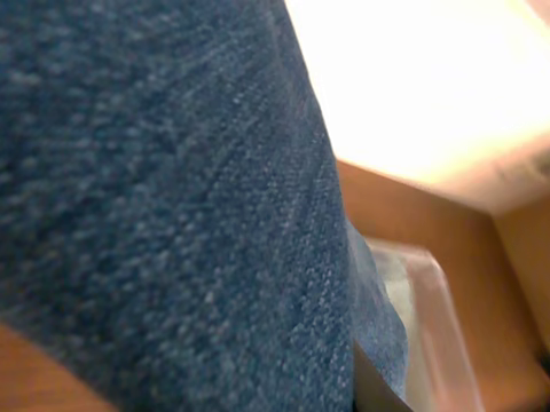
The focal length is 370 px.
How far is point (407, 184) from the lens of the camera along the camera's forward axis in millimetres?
840

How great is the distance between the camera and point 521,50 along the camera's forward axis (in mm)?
544

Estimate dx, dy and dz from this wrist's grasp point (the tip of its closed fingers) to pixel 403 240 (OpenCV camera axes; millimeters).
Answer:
(254, 35, 635)

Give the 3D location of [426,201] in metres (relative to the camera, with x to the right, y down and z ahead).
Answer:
(0.352, -0.009, 0.853)

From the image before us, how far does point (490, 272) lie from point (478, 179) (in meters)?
0.23

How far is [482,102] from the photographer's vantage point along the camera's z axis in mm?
634

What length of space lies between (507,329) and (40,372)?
2.861ft

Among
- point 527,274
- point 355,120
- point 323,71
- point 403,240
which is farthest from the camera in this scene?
point 527,274

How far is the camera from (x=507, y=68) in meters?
0.57

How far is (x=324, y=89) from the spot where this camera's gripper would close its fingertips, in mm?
528

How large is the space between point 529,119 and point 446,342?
0.48 metres

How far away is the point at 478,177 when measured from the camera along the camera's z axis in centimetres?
86.3

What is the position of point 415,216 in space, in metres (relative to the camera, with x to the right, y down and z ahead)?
(0.304, 0.024, 0.797)

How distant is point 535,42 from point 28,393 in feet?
2.44

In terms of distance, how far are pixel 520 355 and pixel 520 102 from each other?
1.764 ft

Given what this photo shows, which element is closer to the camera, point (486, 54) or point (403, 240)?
point (486, 54)

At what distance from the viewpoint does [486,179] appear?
86.7cm

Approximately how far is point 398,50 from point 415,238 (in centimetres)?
39.0

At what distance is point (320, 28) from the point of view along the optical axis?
47.7 cm

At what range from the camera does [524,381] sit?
2.451 feet

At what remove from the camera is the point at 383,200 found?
2.468ft

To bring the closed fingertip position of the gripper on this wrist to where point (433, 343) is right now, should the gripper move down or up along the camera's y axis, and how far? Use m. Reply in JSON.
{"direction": "down", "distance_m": 0.153}

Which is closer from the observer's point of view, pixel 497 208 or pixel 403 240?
pixel 403 240

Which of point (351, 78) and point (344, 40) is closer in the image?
point (344, 40)

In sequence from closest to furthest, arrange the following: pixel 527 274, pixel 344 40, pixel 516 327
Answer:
pixel 344 40 → pixel 516 327 → pixel 527 274

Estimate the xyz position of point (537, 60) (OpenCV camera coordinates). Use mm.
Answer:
(409, -227, 562)
